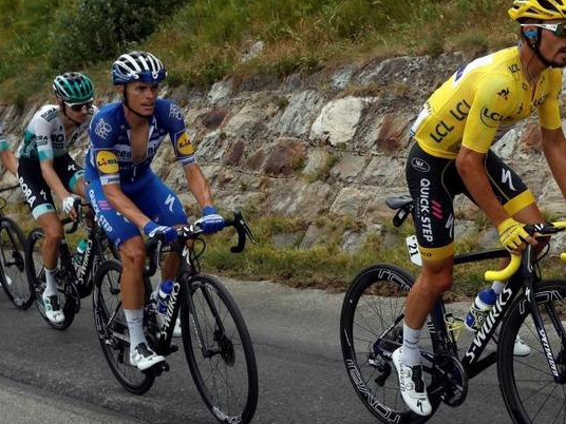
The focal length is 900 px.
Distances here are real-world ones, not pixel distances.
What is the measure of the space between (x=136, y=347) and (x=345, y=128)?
566cm

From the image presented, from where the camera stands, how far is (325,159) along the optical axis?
36.7ft

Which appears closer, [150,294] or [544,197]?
[150,294]

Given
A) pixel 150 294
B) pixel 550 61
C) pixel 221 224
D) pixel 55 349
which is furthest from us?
pixel 55 349

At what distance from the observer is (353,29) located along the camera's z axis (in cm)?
1299

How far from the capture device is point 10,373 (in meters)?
7.29

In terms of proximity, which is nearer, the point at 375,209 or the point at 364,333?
the point at 364,333

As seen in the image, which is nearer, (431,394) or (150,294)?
(431,394)

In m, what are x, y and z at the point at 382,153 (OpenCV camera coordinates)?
(1.18, -0.69, 10.58)

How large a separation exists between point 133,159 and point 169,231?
1.22 metres

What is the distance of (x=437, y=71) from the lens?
1066 centimetres

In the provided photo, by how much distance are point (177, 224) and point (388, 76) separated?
5.38 metres

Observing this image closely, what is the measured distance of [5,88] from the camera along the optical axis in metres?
19.0

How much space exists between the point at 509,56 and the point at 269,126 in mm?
8003

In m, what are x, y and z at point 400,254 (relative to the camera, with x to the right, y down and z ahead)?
(1.18, 0.43, 9.00)

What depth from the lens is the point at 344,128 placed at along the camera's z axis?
36.9ft

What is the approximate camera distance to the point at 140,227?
585cm

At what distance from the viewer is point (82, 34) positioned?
58.2 ft

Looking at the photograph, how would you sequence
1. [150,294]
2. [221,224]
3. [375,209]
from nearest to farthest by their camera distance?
[221,224]
[150,294]
[375,209]

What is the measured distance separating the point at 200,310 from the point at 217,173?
22.8 ft

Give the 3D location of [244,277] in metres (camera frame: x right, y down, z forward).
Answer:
(-0.42, 0.72, 9.95)

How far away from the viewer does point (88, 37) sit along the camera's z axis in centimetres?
1768

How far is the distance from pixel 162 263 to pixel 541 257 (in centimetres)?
281
